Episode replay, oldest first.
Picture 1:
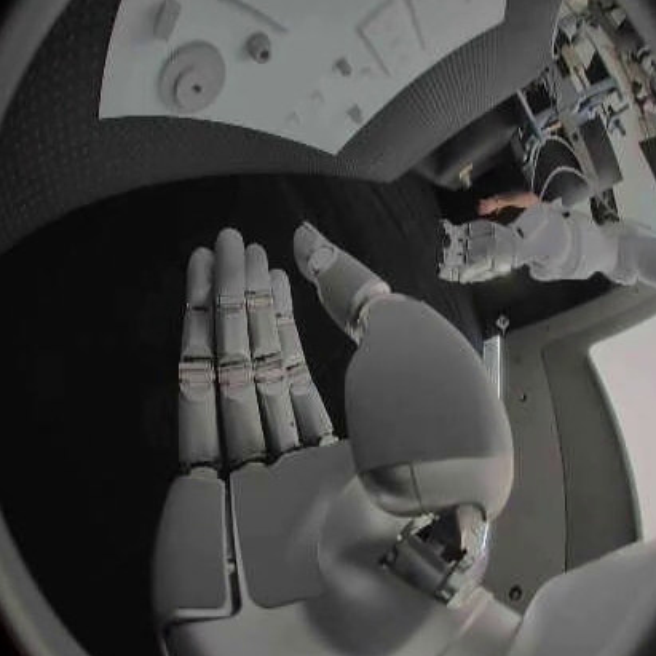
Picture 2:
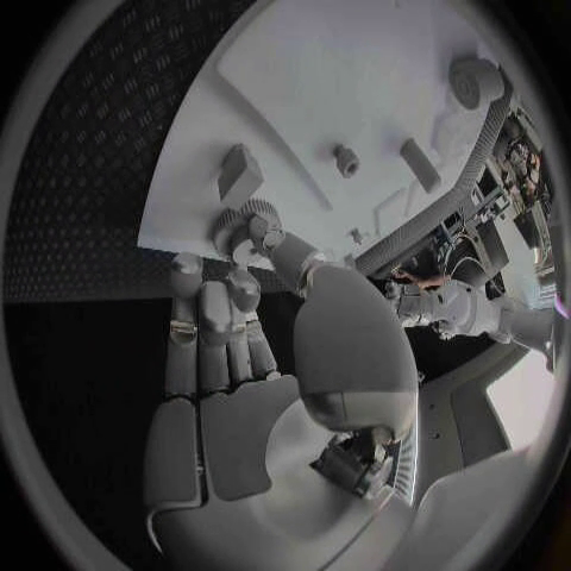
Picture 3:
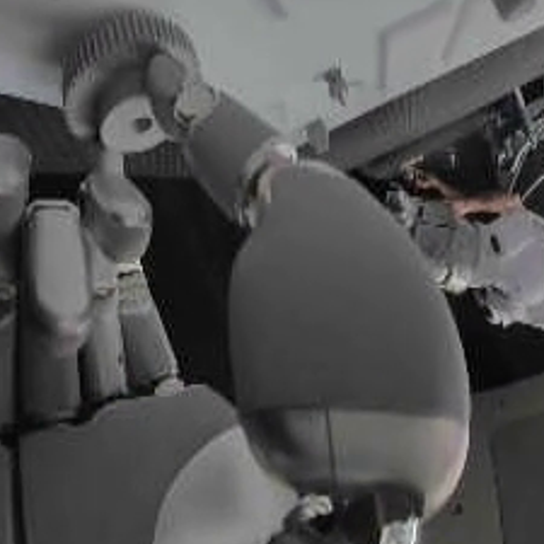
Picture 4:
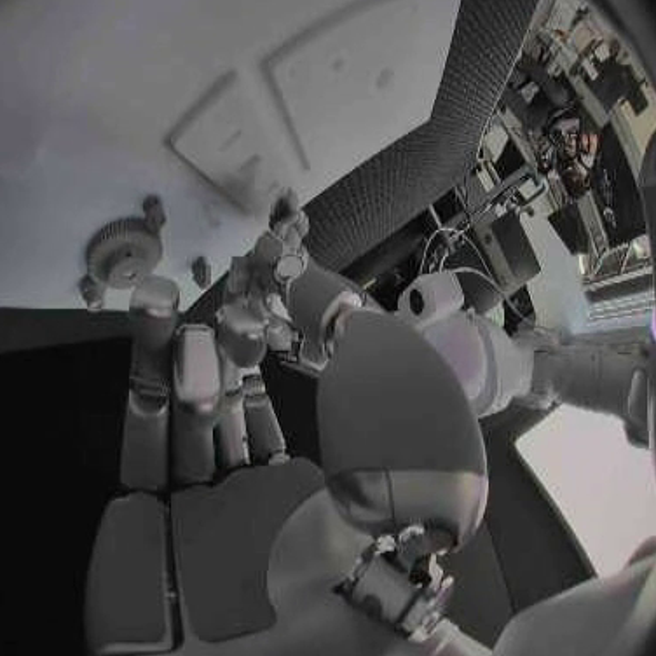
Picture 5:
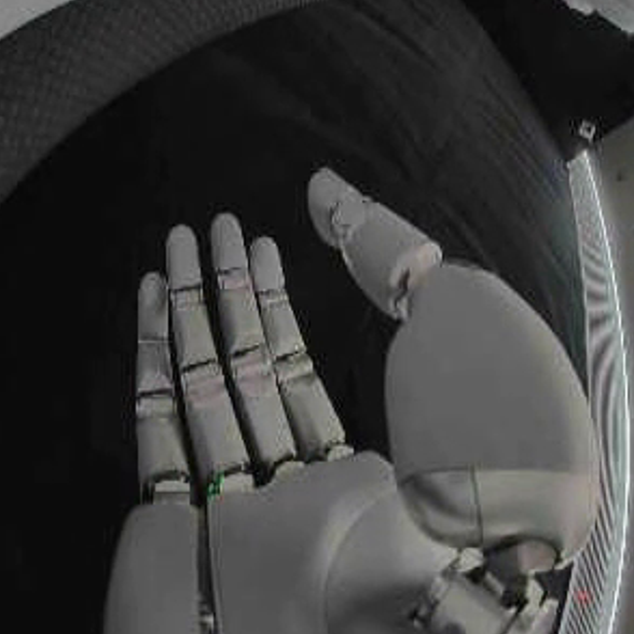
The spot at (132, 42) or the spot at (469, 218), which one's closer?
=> spot at (132, 42)
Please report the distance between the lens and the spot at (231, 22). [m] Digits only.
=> 0.229
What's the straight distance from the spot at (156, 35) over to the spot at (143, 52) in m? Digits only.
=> 0.015
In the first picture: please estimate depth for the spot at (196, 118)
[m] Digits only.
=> 0.165
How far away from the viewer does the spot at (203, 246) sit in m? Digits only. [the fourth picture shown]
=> 0.205
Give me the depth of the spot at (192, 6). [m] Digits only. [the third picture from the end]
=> 0.108
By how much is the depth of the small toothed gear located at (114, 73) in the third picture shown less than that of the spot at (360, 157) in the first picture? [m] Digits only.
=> 0.347
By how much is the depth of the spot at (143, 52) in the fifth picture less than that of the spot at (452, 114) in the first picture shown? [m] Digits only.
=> 0.232
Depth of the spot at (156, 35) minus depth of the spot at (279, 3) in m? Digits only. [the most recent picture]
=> -0.097
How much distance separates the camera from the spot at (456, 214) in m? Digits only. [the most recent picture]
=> 0.850
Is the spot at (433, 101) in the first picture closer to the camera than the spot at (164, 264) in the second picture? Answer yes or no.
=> No
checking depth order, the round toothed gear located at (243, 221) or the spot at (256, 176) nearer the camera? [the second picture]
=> spot at (256, 176)
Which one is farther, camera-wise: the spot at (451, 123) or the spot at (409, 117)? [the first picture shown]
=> spot at (451, 123)
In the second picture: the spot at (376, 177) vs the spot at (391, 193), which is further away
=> spot at (391, 193)
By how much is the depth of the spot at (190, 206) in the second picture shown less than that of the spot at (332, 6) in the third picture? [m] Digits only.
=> 0.035
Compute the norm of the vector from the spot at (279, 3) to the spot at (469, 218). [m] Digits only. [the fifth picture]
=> 0.848
